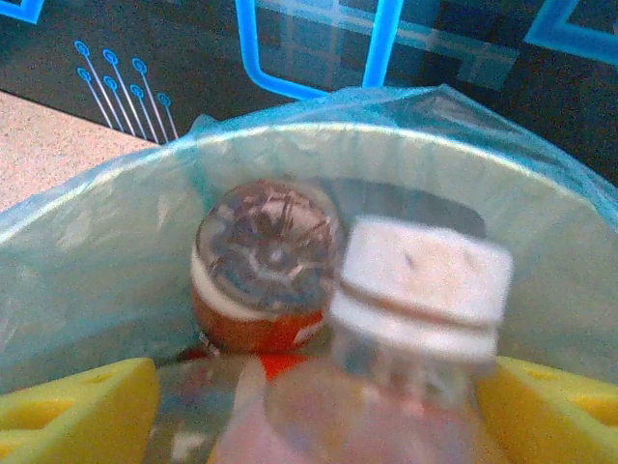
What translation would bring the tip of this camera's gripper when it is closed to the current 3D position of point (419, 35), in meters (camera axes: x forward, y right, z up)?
(0.183, 0.079, 0.182)

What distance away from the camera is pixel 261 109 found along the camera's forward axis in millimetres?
397

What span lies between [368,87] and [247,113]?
0.476 feet

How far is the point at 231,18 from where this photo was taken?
0.320 meters

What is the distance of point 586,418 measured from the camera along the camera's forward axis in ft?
0.203

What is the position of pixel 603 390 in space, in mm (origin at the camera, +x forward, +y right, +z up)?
(71, 55, -29)

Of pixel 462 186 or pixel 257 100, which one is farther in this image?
pixel 257 100

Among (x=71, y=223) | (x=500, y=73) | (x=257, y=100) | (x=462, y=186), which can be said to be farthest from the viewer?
(x=257, y=100)

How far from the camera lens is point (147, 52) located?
0.386 meters

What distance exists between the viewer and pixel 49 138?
1.677 feet

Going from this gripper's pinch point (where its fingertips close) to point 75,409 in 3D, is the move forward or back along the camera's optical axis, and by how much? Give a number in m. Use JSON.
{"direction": "back", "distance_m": 0.027}

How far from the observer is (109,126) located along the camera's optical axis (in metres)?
0.524

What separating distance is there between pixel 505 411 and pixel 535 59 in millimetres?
267

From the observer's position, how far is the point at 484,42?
264 millimetres

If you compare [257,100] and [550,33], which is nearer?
[550,33]

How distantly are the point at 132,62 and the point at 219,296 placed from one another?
0.390 m

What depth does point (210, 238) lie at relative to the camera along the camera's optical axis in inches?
4.92

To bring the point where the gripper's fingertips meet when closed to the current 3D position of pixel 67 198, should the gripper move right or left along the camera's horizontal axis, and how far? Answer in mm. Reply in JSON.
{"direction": "left", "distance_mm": 78}

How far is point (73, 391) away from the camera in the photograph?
72 mm

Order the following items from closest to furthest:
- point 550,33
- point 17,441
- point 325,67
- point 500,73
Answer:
point 17,441 → point 550,33 → point 500,73 → point 325,67

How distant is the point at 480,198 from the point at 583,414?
0.306 feet

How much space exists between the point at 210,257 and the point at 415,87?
25.9cm

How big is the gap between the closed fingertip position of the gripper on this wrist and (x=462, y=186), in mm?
92

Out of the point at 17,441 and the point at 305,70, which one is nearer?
the point at 17,441

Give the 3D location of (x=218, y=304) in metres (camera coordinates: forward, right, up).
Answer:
(0.120, -0.029, -0.022)

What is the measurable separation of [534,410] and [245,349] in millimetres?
85

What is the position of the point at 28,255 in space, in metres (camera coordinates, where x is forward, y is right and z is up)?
(0.117, -0.088, -0.006)
